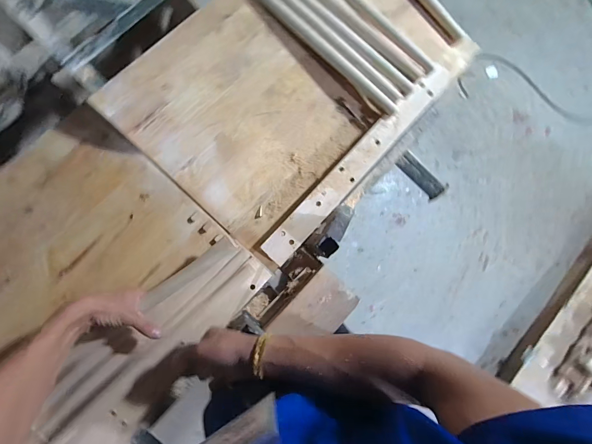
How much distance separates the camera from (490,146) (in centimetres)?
150.0

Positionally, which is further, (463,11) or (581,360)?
(463,11)

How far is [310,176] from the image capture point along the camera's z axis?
59.6 cm

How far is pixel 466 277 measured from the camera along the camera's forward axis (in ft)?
4.575

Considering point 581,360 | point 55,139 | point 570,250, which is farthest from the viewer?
point 570,250

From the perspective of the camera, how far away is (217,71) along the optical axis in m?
0.589

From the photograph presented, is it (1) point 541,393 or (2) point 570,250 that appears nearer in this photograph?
(1) point 541,393

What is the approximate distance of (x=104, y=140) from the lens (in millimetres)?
550

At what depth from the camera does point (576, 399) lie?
1.143 metres

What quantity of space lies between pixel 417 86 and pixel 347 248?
0.821 m

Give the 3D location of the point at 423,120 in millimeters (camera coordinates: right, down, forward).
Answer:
(269, -214, 651)

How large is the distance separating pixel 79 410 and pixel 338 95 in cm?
71.1

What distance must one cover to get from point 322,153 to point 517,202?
1.323 m

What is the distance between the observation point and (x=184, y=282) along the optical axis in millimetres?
503

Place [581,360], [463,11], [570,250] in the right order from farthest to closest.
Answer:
[463,11] > [570,250] > [581,360]

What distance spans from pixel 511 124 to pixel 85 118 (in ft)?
5.764

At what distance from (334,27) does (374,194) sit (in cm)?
86.9

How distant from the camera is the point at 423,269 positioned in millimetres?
1389

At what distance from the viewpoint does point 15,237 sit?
0.513 meters

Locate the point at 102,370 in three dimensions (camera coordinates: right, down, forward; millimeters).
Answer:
(-310, 238, 493)

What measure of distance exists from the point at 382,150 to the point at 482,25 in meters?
1.745

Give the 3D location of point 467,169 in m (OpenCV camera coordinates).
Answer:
(0.823, -0.254, 1.476)
